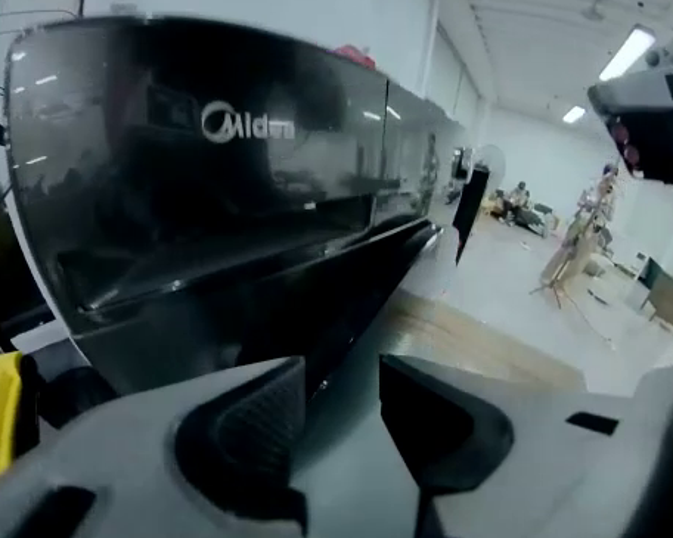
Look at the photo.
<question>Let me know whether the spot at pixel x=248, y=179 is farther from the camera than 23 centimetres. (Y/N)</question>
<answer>N</answer>
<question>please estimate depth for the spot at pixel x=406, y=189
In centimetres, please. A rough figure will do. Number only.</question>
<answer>21</answer>
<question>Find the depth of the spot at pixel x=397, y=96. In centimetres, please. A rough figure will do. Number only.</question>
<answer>14</answer>
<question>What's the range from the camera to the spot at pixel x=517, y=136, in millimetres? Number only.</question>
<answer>3764</answer>
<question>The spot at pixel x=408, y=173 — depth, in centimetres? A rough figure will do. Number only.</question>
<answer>20</answer>
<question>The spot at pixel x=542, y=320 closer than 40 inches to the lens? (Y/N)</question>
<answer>N</answer>
